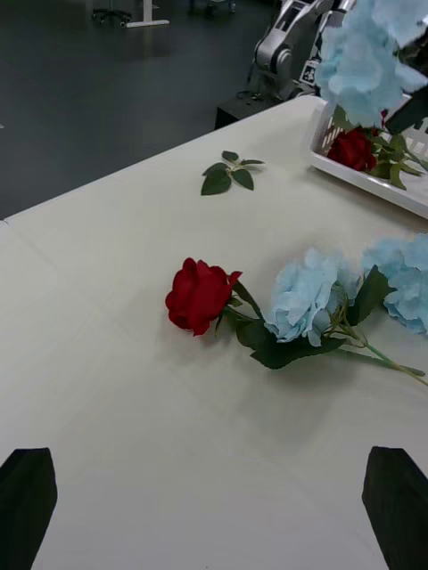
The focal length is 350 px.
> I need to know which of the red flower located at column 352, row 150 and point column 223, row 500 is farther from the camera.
The red flower located at column 352, row 150 sits farther back.
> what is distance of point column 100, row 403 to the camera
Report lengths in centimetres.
I'd say 34.0 cm.
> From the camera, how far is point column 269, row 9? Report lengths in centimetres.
466.3 cm or so.
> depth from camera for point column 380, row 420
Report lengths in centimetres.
About 36.5 cm from the camera.
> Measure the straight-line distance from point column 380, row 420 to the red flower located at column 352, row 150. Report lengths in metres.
Roughly 0.480 m in a straight line.
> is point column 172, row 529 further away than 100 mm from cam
Yes.
